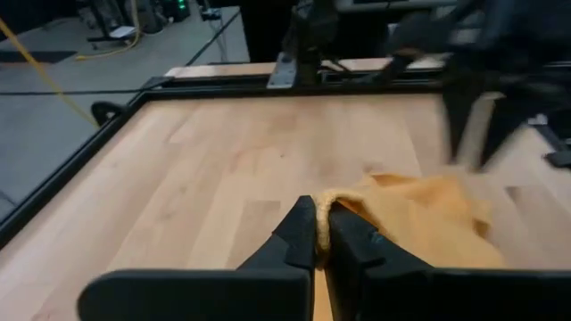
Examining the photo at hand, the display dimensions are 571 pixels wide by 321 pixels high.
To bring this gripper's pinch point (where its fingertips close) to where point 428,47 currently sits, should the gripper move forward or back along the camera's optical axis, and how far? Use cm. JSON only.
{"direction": "forward", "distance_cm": 10.4}

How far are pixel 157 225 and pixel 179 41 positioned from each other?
3.917 m

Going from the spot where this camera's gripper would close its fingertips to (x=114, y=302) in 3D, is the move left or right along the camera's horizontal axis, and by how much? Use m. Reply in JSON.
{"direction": "left", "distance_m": 0.032}

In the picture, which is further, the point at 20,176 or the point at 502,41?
the point at 20,176

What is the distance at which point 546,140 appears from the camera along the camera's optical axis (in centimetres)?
42.0

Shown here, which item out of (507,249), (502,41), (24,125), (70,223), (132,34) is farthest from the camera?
(132,34)

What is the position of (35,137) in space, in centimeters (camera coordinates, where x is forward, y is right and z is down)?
(224.2, -198.3, -20.2)

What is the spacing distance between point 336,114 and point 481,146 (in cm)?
30.1

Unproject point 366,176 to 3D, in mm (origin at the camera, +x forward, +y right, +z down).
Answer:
(381, 103, 18)

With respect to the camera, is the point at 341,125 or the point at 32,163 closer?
the point at 341,125

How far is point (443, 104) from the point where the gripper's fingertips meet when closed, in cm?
21.5

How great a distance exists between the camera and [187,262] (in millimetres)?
324

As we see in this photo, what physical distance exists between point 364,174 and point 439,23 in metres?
0.226

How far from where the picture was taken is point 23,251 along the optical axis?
14.01 inches

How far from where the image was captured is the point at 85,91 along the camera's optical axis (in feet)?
9.101

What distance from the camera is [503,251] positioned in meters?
0.298

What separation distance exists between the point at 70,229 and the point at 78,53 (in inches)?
167.76

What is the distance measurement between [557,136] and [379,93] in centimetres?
28.0

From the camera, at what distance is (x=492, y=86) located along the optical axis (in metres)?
0.222

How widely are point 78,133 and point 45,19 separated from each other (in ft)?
12.812

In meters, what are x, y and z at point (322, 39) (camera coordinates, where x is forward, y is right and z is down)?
(0.520, 0.062, -0.223)

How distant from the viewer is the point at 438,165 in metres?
0.404

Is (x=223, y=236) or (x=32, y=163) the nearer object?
(x=223, y=236)

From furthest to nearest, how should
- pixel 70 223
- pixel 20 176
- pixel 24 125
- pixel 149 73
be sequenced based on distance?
pixel 149 73 > pixel 24 125 > pixel 20 176 > pixel 70 223

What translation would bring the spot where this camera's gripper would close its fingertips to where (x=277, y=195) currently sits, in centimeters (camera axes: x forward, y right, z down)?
(27.9, -2.3, 2.4)

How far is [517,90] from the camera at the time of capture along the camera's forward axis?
0.753ft

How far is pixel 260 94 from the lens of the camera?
59.7 centimetres
